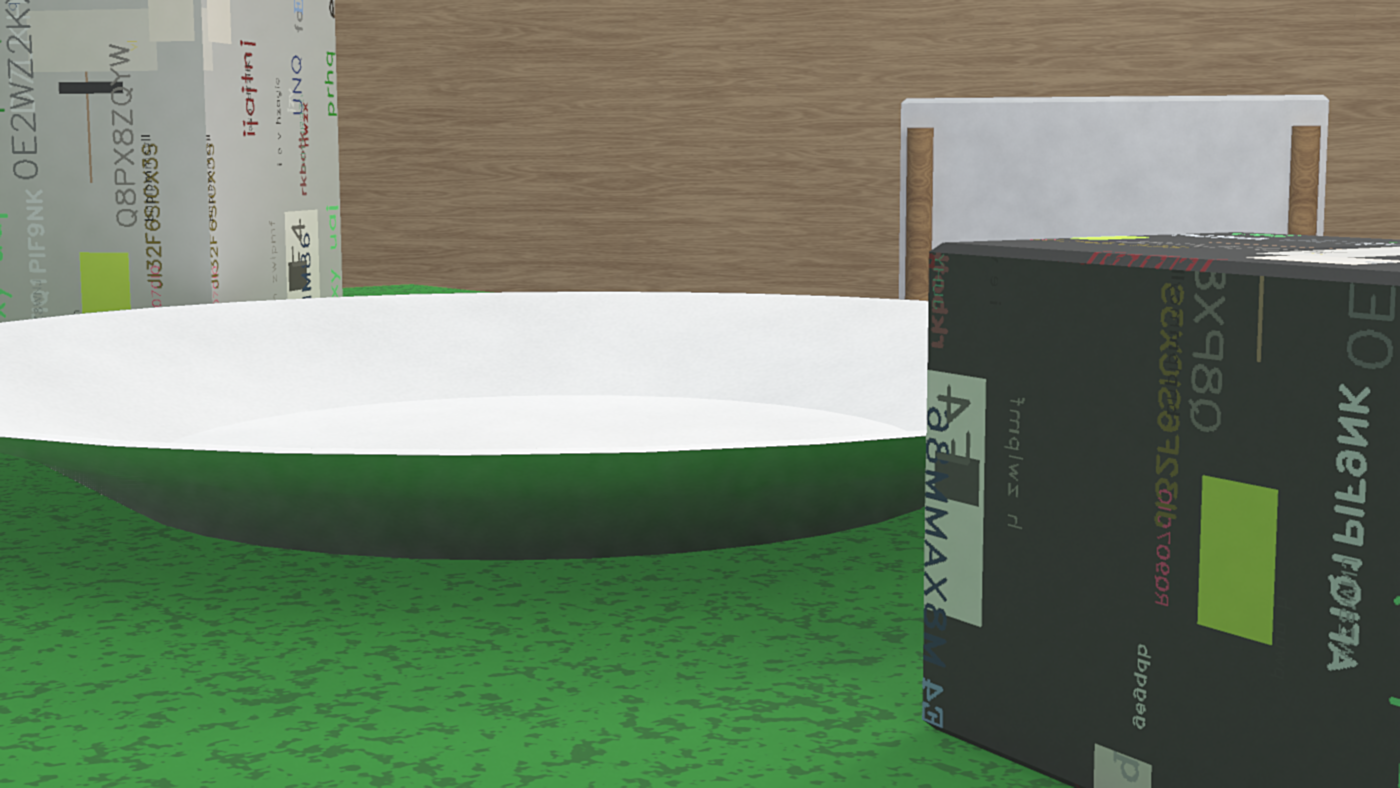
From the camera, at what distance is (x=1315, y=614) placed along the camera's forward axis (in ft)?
0.396

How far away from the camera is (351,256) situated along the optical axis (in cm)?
404.8

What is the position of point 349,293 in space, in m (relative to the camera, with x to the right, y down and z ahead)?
(-0.123, -0.035, 0.643)

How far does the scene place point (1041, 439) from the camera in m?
0.142

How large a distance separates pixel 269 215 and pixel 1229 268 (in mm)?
289

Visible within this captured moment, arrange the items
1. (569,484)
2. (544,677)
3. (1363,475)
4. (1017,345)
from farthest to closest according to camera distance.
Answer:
(569,484) > (544,677) > (1017,345) > (1363,475)

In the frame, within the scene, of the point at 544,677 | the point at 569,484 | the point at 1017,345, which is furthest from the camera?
the point at 569,484

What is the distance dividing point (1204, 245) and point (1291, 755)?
0.140ft

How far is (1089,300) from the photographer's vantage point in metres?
0.137

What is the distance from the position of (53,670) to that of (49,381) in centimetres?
13.0

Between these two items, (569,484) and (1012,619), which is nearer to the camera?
(1012,619)

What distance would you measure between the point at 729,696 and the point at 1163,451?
53 millimetres

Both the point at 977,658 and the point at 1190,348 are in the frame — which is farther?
the point at 977,658

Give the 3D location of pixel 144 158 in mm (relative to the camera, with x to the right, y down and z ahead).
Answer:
(-109, -46, 360)

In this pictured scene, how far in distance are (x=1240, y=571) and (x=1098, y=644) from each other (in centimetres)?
1.6

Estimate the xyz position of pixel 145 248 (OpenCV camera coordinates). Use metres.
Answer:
(-0.109, -0.029, 0.362)

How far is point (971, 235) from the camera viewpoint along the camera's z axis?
6.222ft

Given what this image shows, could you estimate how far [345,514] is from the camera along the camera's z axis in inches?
8.34

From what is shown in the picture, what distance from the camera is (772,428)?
0.989ft

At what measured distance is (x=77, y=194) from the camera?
0.364m

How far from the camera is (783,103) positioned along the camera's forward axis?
12.424 ft

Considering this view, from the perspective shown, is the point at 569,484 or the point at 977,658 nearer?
the point at 977,658

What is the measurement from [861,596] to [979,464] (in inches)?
2.31
